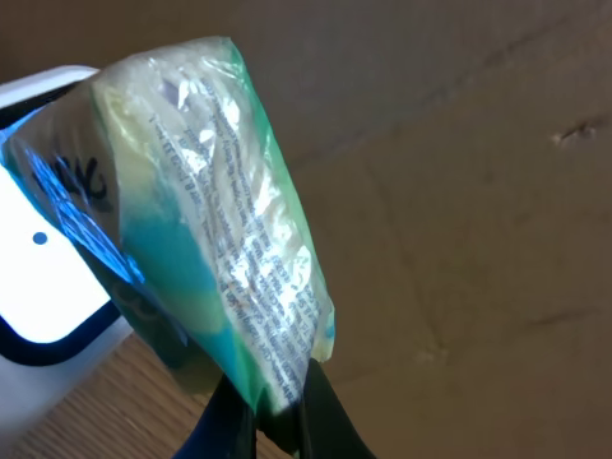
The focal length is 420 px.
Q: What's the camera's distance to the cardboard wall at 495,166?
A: 0.189 m, roughly.
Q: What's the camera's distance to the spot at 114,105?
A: 0.057 m, roughly.
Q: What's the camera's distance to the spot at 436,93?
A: 0.178 m, roughly.
